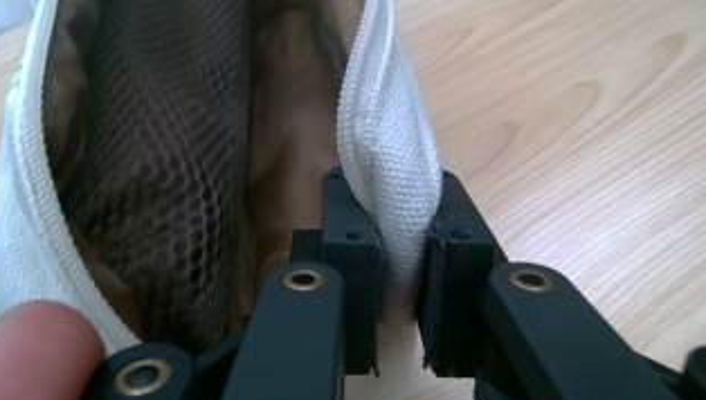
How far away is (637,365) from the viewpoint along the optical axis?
58 millimetres

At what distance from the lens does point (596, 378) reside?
56 mm

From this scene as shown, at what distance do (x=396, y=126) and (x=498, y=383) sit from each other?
1.84 inches

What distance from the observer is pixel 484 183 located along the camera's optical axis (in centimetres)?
19.7

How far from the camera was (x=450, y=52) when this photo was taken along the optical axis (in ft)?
0.79

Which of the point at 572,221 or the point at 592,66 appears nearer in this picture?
the point at 572,221

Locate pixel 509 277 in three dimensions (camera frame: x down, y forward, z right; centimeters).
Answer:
(1.2, 7.6, 2.4)

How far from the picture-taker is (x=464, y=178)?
7.84 inches

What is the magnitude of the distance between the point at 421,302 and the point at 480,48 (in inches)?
7.12

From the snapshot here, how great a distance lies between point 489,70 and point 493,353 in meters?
0.18

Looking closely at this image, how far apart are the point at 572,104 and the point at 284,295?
0.18 m

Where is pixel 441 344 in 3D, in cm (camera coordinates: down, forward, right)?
(2.5, 8.5, 1.5)

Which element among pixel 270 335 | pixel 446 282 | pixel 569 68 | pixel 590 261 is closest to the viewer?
pixel 270 335

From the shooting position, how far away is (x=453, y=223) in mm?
88

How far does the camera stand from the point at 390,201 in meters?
0.09

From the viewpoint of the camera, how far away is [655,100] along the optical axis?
0.683ft

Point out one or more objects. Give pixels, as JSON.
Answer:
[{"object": "pouch", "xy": [140, 131]}]

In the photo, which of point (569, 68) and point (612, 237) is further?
point (569, 68)
